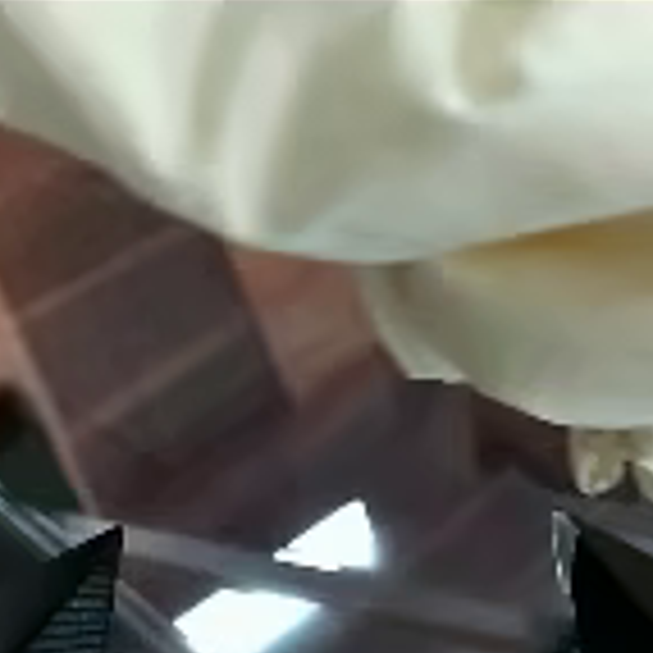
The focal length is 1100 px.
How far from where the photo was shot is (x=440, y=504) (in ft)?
1.124

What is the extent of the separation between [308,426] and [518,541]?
11.7 centimetres

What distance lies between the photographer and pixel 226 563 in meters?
0.287

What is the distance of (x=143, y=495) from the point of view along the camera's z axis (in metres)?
0.264

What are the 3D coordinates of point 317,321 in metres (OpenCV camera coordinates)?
(-0.002, -0.001, 0.286)

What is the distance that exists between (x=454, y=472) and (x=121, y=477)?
12.3cm

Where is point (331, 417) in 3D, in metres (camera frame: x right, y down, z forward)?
(0.001, 0.025, 0.299)

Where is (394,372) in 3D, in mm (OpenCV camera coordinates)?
(19, 13, 312)

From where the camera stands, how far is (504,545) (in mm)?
371

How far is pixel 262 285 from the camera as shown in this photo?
0.271 meters

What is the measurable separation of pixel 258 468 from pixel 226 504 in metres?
0.013

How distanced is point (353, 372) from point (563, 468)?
116 mm

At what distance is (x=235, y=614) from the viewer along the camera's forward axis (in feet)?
0.966

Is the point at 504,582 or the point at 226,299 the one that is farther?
the point at 504,582

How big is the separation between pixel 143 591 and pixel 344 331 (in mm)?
85

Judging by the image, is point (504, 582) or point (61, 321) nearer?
point (61, 321)

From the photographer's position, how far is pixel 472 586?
1.199ft

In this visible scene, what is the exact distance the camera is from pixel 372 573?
0.331 meters

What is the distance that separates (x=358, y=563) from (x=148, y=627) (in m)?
0.075

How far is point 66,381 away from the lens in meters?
0.242
